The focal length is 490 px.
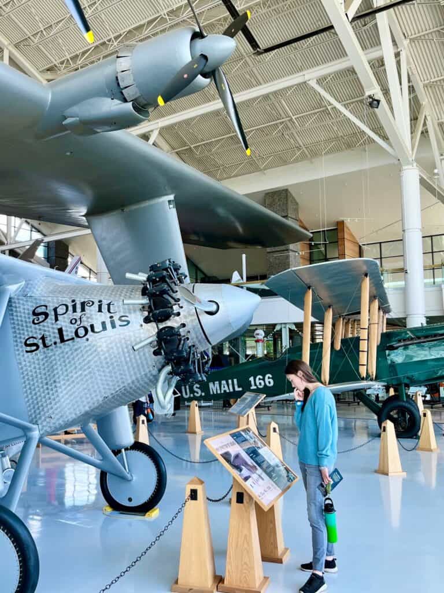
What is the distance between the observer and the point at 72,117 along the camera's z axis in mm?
4531

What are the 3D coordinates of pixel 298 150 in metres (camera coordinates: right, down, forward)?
(2.84, -5.41, 18.34)

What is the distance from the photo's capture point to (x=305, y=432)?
11.0ft

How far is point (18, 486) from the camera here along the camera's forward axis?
3.01m

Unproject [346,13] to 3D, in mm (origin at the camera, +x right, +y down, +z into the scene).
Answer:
(2427, -5538, 9680)

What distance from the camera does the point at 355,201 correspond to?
19.7 m

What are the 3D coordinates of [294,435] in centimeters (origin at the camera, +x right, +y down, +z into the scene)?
(150, 287, 1020)

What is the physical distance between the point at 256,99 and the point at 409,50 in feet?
16.2

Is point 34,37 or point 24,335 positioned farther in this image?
point 34,37

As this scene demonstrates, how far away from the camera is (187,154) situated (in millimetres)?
19703

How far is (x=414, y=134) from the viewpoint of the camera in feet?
45.0

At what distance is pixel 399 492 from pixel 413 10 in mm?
11992

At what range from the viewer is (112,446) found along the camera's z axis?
14.9 feet

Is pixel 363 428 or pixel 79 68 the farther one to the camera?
pixel 79 68

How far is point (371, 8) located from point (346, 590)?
13.7 m

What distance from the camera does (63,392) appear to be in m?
3.19

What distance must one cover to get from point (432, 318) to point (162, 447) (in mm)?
12130

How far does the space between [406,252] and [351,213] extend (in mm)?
8353

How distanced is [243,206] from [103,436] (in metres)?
4.82

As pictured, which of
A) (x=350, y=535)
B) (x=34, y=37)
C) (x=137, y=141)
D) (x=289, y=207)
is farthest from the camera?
(x=289, y=207)

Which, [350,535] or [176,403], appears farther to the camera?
[176,403]

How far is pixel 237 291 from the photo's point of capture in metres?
3.31

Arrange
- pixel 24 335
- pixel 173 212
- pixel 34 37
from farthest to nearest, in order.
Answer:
pixel 34 37 → pixel 173 212 → pixel 24 335
